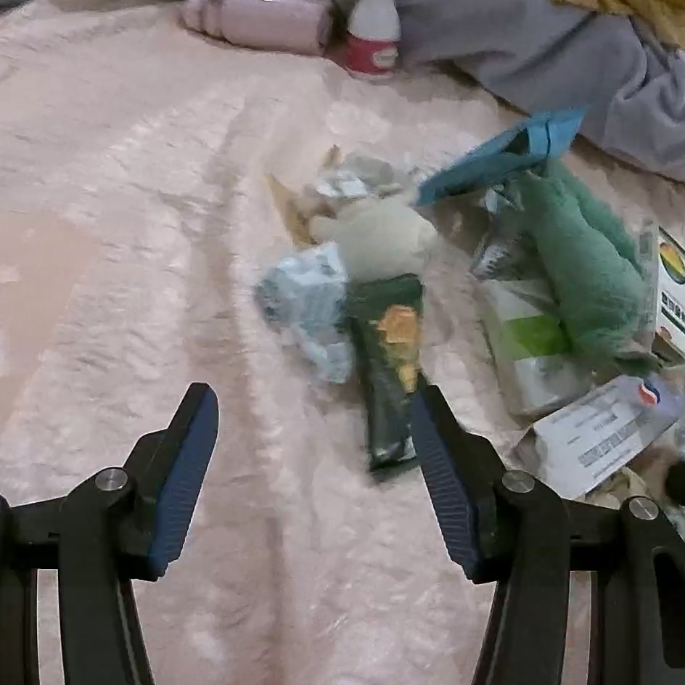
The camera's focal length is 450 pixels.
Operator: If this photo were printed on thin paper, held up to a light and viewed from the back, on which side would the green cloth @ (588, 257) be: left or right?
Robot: left
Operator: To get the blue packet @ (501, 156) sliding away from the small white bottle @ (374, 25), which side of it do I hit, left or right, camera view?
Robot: left
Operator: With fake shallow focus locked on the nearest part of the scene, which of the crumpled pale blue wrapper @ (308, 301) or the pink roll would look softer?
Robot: the pink roll
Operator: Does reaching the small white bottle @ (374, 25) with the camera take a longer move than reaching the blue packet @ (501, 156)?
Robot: yes
